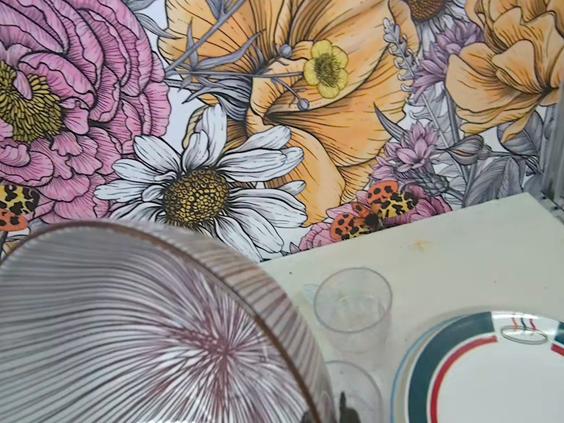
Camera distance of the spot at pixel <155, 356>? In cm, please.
13.7 cm
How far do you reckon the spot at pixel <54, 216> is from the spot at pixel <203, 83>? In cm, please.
29.3 cm
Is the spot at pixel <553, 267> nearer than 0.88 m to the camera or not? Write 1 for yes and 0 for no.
1
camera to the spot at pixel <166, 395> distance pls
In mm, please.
136 mm
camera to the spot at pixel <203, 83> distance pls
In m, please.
0.469 m
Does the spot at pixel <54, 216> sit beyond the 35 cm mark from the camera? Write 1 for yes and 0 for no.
1
